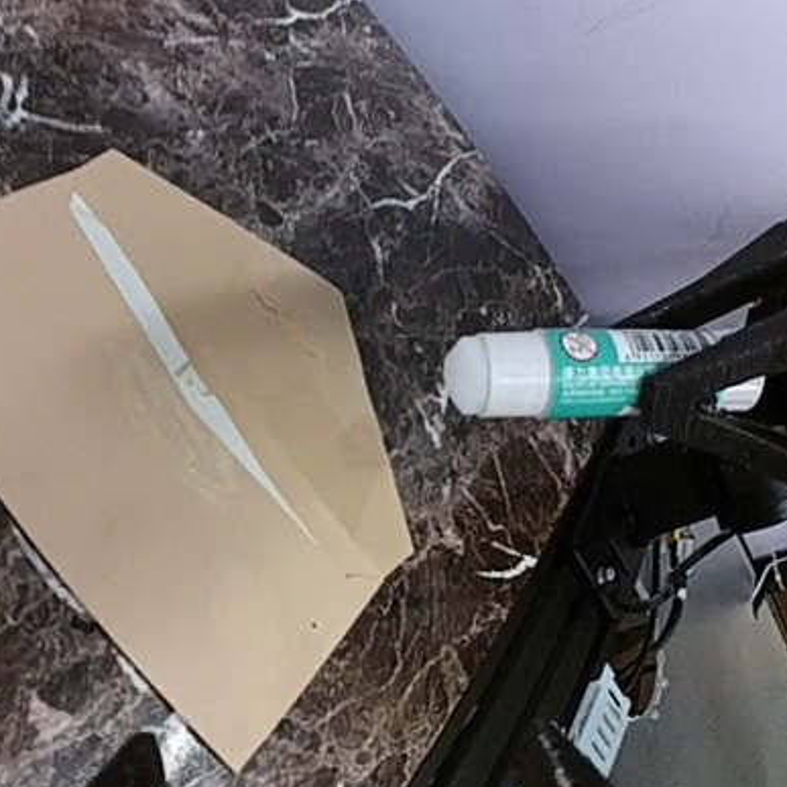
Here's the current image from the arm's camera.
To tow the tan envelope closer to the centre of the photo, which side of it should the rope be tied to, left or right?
right
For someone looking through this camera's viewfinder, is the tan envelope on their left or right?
left
